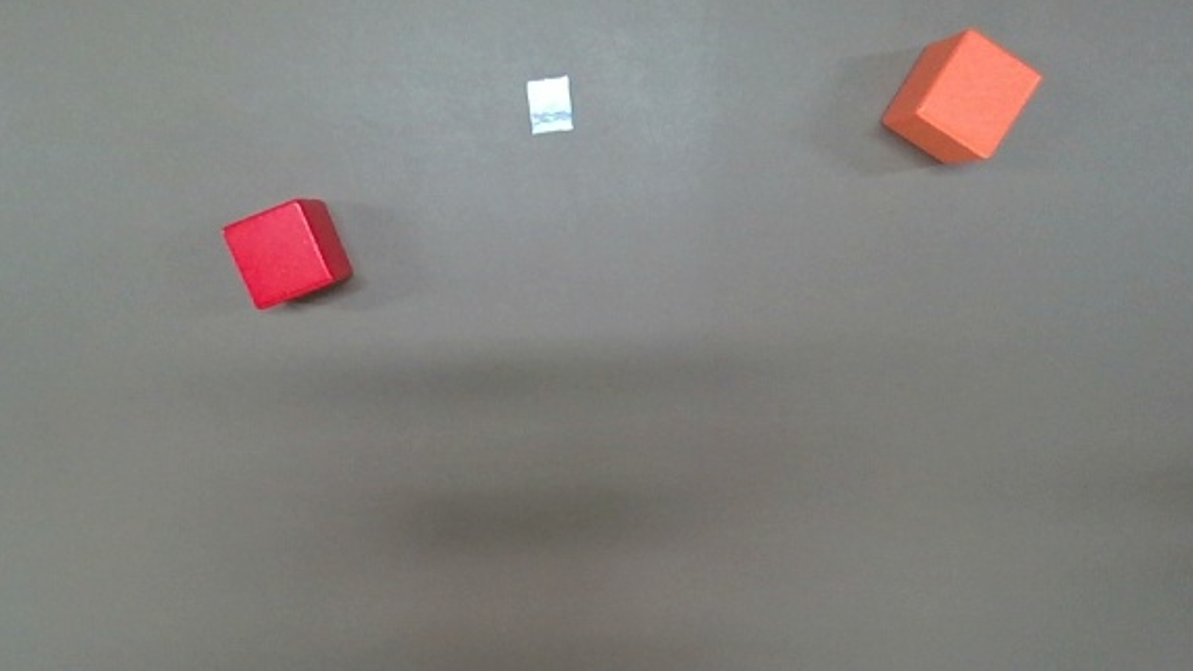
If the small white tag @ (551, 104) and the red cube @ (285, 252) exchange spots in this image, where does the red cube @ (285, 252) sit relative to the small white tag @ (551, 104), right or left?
right
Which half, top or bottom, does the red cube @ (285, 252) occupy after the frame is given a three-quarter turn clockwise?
bottom
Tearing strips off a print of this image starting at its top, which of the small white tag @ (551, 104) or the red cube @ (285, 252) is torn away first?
the small white tag
